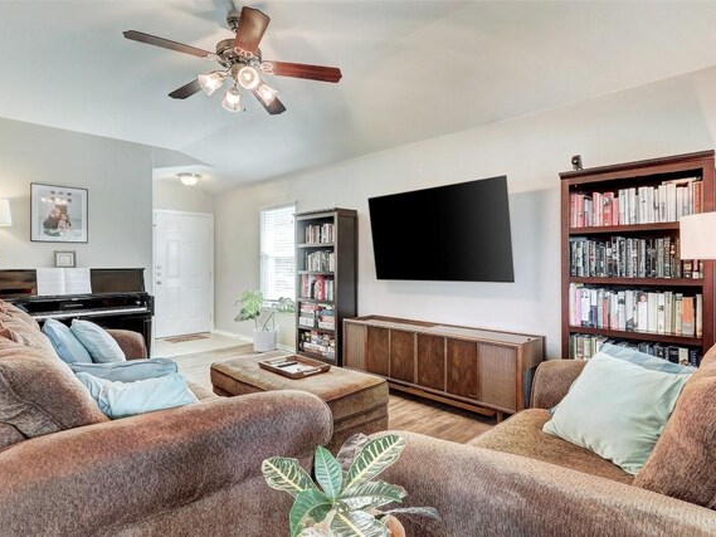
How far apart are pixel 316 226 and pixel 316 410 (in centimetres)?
340

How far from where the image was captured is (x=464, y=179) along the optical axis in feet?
11.9

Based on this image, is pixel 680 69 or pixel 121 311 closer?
pixel 680 69

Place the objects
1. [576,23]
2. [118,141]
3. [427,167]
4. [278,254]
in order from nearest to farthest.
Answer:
1. [576,23]
2. [427,167]
3. [118,141]
4. [278,254]

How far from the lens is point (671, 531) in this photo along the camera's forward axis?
0.78m

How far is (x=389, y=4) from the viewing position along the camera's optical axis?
8.15ft

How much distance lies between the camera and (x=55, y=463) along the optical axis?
1030mm

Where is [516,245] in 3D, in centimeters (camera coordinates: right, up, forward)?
(125, 18, 333)

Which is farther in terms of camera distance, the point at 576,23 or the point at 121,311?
the point at 121,311

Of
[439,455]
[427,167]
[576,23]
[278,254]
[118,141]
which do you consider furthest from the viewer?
[278,254]

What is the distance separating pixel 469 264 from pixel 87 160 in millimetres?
4156

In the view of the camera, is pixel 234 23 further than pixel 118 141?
No

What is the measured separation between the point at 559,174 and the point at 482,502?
8.07 ft

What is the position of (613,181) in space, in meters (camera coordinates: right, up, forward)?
(1.70, 0.58, 2.81)

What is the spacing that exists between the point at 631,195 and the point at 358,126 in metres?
2.36

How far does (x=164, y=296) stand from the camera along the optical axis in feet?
20.4

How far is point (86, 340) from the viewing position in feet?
6.84

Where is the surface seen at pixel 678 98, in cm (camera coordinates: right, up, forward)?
(196, 104, 259)

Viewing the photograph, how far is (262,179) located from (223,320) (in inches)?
93.2

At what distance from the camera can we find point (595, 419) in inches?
60.2

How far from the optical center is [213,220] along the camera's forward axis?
6.79m

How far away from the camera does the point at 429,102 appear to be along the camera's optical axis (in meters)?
3.40

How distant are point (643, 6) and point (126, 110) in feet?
13.6
